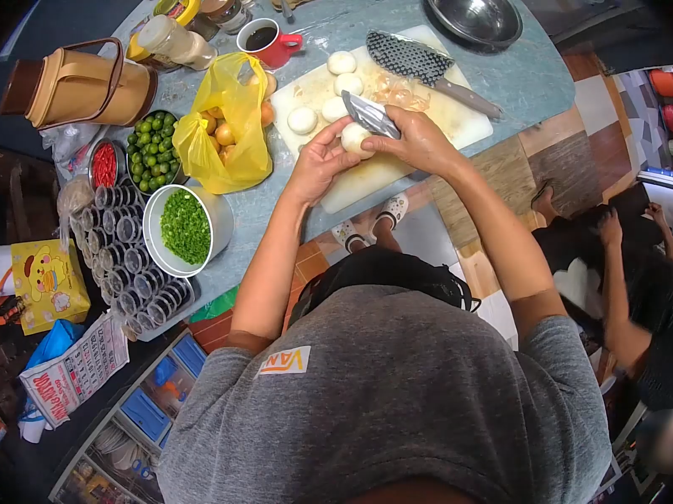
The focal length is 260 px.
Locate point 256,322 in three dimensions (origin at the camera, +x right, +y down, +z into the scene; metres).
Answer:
(-0.106, 0.093, 0.320)

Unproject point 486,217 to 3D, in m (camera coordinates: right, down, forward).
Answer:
(0.177, -0.041, 0.266)

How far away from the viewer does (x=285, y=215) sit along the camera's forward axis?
1.108ft

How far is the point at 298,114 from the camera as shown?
0.370 meters

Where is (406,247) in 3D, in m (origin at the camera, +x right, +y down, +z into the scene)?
(0.362, -0.024, 1.308)

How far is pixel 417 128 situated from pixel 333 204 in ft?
0.695

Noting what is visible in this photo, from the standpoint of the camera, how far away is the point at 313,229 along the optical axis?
47.5 centimetres

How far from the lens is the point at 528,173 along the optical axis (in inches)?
41.58

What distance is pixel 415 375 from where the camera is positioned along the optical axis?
16.8 cm

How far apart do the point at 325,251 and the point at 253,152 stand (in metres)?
0.959

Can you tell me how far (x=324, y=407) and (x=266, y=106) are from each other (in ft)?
1.353

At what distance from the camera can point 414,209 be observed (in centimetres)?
120.3

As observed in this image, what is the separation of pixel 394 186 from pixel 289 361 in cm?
34.2

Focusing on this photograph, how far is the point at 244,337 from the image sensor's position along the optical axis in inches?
12.01

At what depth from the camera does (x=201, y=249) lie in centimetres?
43.3

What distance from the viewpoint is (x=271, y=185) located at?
18.08 inches
